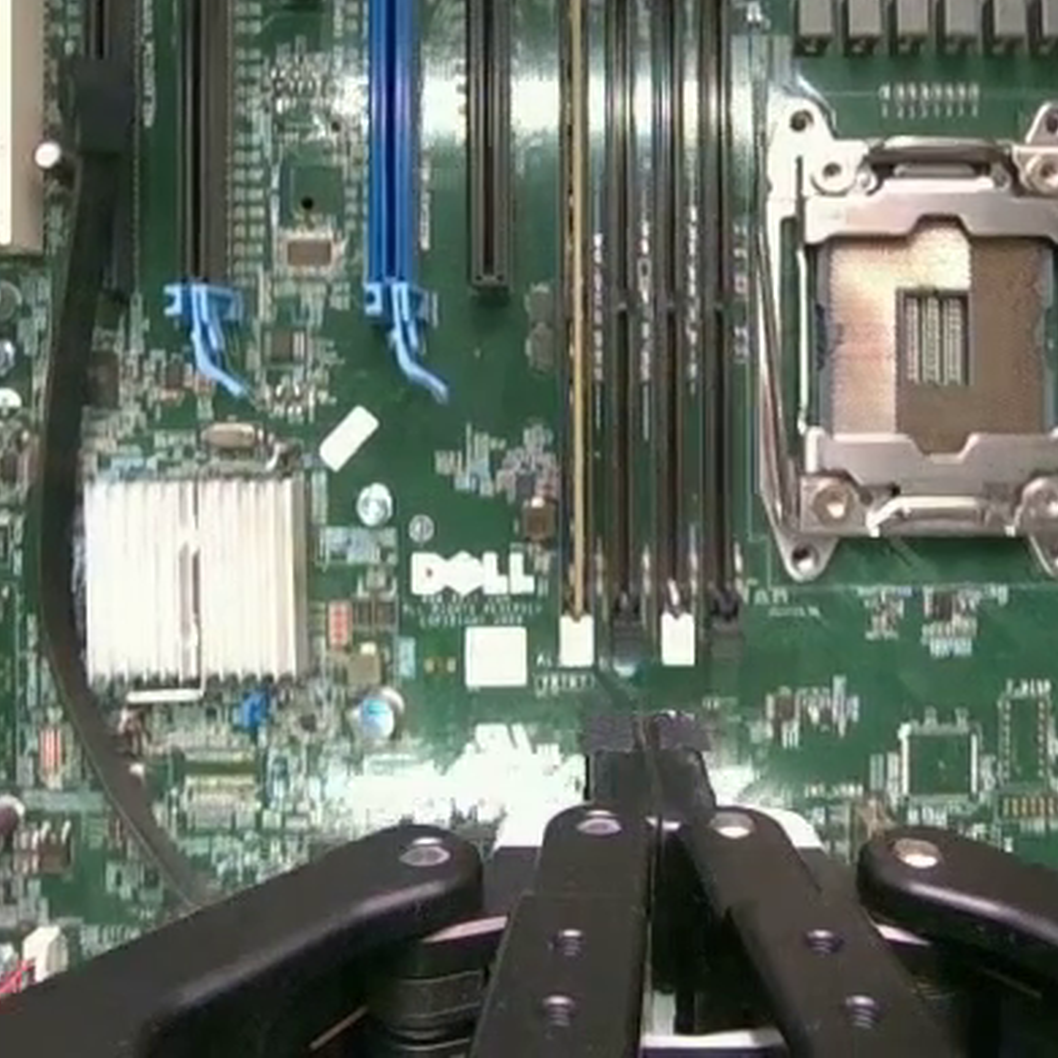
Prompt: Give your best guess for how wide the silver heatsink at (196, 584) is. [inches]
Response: around 1.8 in

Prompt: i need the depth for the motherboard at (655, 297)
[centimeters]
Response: around 22.9 cm

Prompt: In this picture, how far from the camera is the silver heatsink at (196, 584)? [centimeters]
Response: around 22.4 cm

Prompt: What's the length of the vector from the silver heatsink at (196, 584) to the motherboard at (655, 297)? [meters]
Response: around 0.115 m

